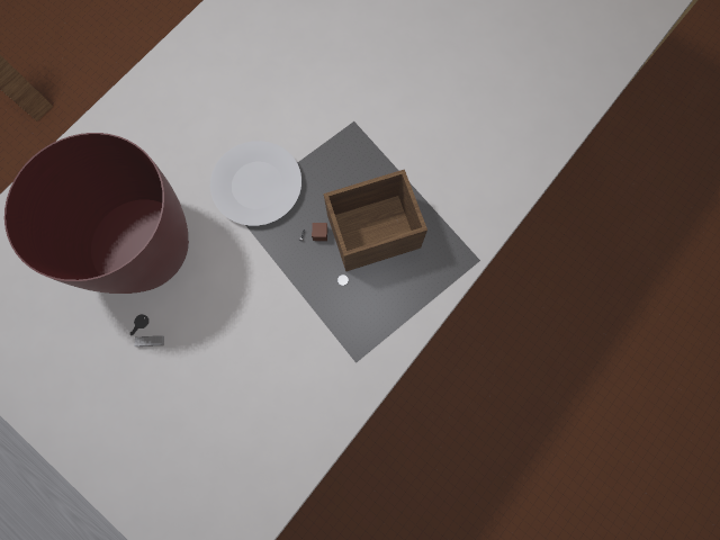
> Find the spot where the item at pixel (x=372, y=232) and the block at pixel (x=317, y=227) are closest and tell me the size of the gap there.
0.7 centimeters
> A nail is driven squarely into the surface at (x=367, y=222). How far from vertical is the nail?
0°
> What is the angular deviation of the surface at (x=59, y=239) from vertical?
10°
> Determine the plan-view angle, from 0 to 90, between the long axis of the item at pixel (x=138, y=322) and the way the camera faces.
36°
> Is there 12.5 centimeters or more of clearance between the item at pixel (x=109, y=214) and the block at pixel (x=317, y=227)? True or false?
true
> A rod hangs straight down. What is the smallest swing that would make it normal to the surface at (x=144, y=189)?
76°
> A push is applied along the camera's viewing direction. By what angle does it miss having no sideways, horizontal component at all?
15°
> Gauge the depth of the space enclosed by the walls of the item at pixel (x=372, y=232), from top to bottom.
10.4 centimeters
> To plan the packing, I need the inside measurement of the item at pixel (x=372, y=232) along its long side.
14.2 centimeters
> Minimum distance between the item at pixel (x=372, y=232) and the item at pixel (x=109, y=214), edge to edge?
25.6 centimeters
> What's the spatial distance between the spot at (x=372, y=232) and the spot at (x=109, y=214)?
53.3 centimeters
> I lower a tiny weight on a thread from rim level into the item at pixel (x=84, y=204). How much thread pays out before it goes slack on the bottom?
21.5 centimeters
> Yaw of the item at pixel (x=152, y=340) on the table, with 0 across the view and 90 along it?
3°
